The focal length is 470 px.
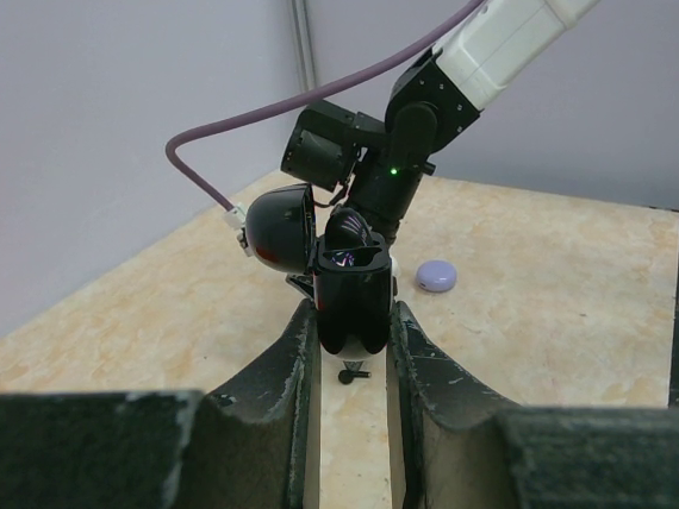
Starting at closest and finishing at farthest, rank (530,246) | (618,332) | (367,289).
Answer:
(367,289) → (618,332) → (530,246)

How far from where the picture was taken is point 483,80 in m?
0.341

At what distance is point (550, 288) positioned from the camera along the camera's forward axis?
0.545m

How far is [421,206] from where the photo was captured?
75.2cm

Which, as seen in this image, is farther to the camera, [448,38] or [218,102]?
[218,102]

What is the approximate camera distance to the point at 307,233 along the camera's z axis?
123 millimetres

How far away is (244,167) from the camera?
2.913ft

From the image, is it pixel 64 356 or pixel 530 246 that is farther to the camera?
pixel 530 246

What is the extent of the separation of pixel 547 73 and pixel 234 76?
52.1cm

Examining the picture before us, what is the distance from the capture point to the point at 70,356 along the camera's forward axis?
0.548 meters

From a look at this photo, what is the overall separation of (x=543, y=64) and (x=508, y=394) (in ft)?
1.764

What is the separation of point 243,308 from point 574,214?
494mm

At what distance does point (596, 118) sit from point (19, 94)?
0.794m

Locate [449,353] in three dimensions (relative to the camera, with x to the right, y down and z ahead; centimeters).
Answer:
(11.4, 10.3, 47.9)

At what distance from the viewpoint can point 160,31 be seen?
68.1 cm

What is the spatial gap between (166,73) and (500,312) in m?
0.588

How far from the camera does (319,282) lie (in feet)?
0.395

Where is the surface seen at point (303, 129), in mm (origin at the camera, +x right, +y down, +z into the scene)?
(-31, -108, 399)

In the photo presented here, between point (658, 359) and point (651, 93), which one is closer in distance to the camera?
point (658, 359)

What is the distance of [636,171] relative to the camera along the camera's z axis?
2.344ft

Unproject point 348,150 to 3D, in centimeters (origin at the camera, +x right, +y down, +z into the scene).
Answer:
(0.8, -8.9, 39.9)

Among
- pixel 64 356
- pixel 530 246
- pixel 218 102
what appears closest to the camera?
pixel 64 356

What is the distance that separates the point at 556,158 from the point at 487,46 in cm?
51.2
